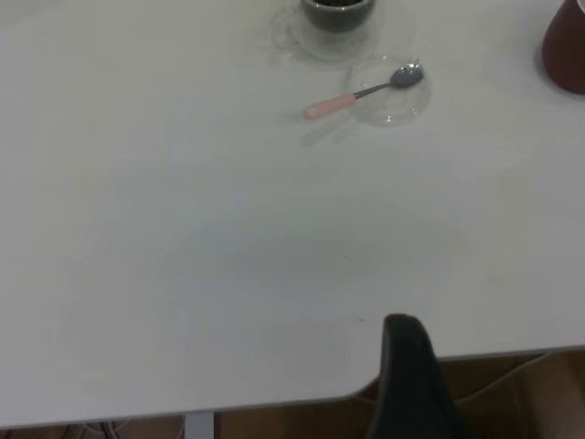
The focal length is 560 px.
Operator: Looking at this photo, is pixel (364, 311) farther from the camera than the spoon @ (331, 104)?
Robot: No.
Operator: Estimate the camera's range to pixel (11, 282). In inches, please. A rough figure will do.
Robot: 20
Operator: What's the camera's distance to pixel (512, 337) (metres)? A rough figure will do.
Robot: 0.46
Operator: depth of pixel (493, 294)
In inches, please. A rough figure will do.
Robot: 19
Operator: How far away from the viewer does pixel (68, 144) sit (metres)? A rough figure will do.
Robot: 0.56
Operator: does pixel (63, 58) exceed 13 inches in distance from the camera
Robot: Yes.
